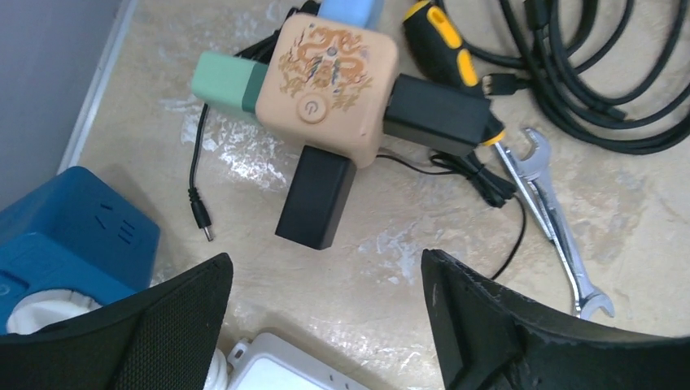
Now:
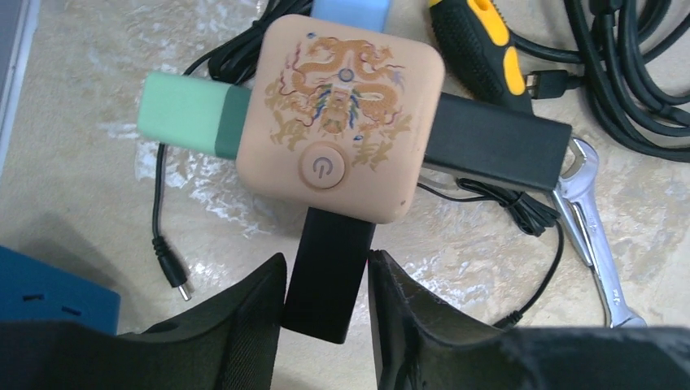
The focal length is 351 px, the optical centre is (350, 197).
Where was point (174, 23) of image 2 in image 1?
[219, 32]
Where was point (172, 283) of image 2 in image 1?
[199, 225]
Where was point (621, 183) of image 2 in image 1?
[574, 170]
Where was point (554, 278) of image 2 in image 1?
[521, 251]
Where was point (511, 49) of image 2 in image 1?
[463, 51]
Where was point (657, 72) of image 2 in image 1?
[595, 80]
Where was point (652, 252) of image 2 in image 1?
[610, 234]
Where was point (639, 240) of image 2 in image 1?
[596, 223]
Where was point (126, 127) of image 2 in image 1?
[178, 103]
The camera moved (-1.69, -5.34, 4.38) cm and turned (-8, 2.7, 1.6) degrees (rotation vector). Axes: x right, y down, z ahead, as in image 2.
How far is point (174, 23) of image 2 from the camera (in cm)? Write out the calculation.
In image 1: (219, 32)
Lens distortion: small
Without the rotation = (219, 32) rotated by (8, -2.7, -1.6) degrees = (182, -32)
Parallax in y = -32 - 23 = -55 px
Pixels from centre = -32 - 197 = -229 px
Depth = (focal length * move down - pixels from centre * move ahead) / parallax = (351 * (-5.34) - (-229) * 4.38) / (-55) = (-1874.34 - (-1003.02)) / (-55) = -871.32 / (-55) = 15.8 cm
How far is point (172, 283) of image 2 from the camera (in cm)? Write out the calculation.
In image 1: (199, 225)
Lens distortion: small
Without the rotation = (199, 225) rotated by (8, -2.7, -1.6) degrees = (180, 181)
Parallax in y = 181 - 283 = -102 px
Pixels from centre = 181 - 197 = -16 px
Depth = (focal length * move down - pixels from centre * move ahead) / parallax = (351 * (-5.34) - (-16) * 4.38) / (-102) = (-1874.34 - (-70.08)) / (-102) = -1804.26 / (-102) = 17.7 cm
